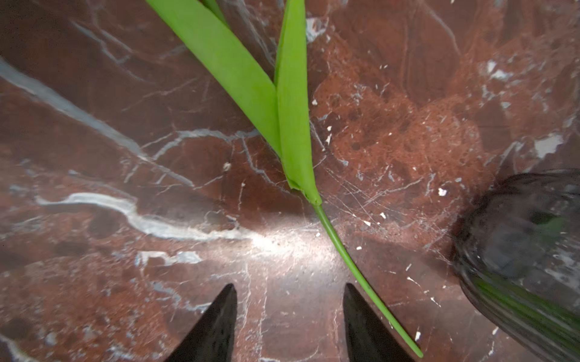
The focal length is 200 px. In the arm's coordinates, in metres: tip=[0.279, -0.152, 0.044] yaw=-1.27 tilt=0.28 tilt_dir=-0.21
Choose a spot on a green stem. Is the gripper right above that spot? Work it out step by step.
Green stem: at (339, 245)
Going straight down, the gripper lands at: (279, 252)
Error right in the image ≈ 0.040 m
Error up in the image ≈ 0.002 m
Image right, in the arm's axes = (cos(yaw), sin(yaw)) = (cos(-1.27), sin(-1.27)) = (0.296, -0.955)
Image up, in the arm's axes = (-sin(yaw), cos(yaw)) = (0.955, 0.296)
Move = error right × image right + error up × image up = 0.040 × (0.296, -0.955) + 0.002 × (0.955, 0.296) = (0.014, -0.038) m
Goal = tip + move = (0.279, -0.152) + (0.014, -0.038) = (0.293, -0.190) m
Distance to move = √(0.014² + (-0.038)²) = 0.040 m
Lined up (within 0.02 m)? 0.040 ≥ 0.02, so no
